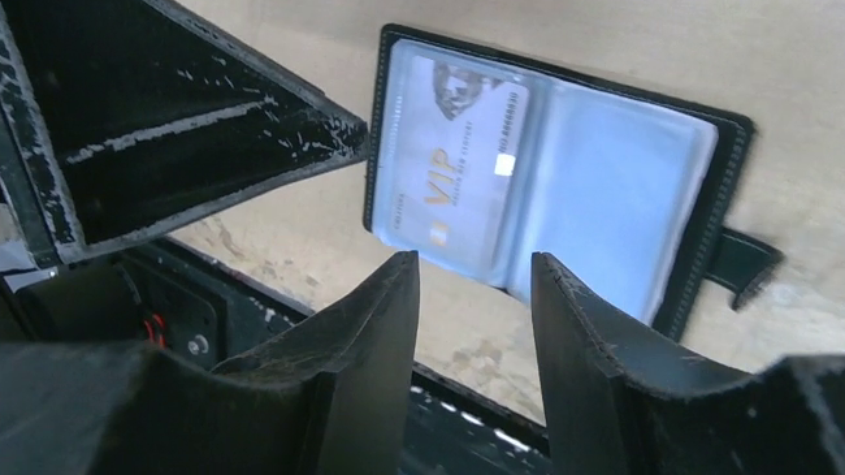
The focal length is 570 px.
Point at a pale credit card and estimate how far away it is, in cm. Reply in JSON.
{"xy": [459, 107], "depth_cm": 23.2}
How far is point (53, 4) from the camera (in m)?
0.118
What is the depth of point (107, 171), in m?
0.131
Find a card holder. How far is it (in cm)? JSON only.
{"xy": [536, 156], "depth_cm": 22.4}
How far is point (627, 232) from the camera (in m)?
0.208
